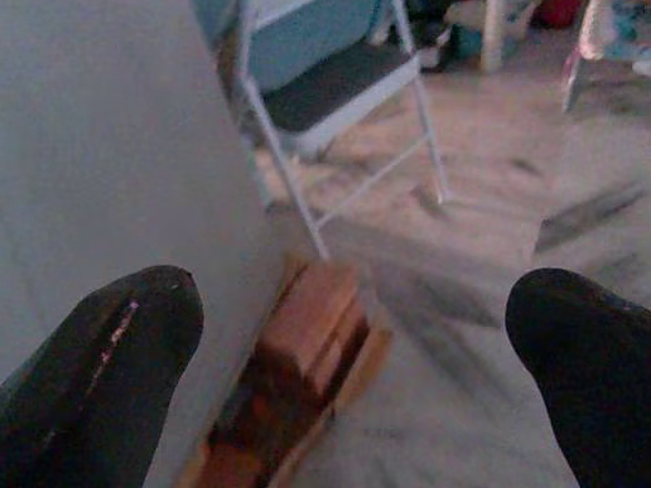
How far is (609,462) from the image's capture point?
0.243 feet

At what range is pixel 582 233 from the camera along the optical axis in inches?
45.34

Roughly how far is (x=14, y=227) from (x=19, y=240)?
0.038ft

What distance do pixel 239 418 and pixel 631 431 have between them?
937 mm

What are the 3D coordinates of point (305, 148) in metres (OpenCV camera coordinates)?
(-0.035, -0.172, 0.933)

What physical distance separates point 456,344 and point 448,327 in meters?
0.044

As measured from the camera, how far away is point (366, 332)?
3.266ft

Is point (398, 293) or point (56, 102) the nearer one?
point (56, 102)

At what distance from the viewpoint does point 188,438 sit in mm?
675

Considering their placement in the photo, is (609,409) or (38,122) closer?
(609,409)

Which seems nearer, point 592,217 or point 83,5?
point 83,5

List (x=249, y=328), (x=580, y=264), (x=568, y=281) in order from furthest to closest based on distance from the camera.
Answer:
1. (x=580, y=264)
2. (x=249, y=328)
3. (x=568, y=281)

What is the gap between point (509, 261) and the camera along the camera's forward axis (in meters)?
1.122

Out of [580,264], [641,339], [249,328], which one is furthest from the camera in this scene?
[580,264]

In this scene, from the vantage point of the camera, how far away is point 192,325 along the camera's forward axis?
0.332 ft

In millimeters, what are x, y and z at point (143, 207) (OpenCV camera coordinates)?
(-198, -39, 558)

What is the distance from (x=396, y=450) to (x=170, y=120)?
64.0cm

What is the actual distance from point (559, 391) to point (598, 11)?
1.652 metres

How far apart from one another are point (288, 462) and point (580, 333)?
2.612ft

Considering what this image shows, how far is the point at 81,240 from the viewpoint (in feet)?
1.590

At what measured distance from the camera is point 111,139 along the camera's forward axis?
511 mm

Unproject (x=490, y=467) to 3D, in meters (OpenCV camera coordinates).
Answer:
(0.270, 0.366, 0.823)

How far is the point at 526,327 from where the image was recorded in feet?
0.326
